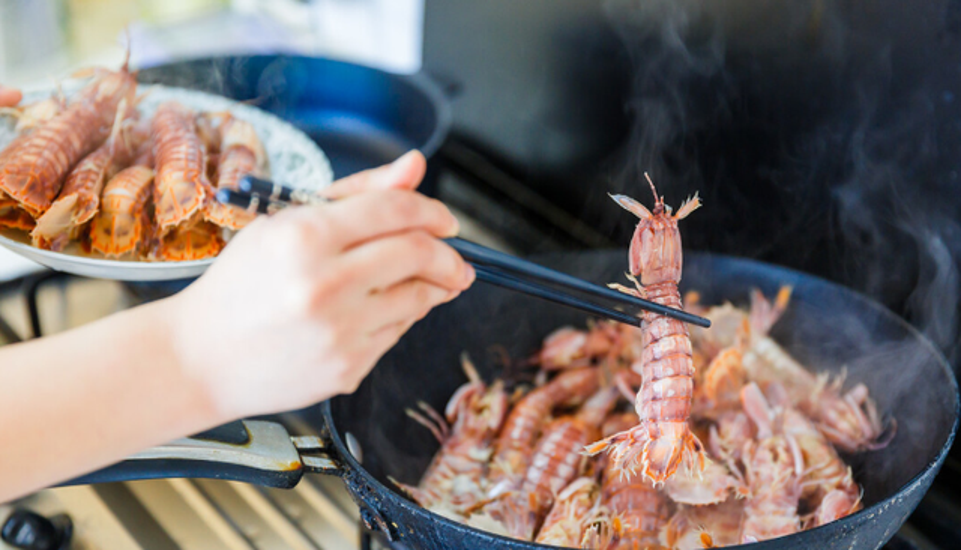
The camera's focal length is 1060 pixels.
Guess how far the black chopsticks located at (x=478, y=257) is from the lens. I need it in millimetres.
415 millimetres
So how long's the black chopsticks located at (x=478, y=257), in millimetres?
198 millimetres
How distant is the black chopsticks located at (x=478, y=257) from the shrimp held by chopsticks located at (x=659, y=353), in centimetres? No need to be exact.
15 centimetres
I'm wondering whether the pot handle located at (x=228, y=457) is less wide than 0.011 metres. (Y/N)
N
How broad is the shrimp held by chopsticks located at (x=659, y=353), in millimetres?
24 millimetres
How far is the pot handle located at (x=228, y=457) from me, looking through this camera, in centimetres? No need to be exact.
48 centimetres
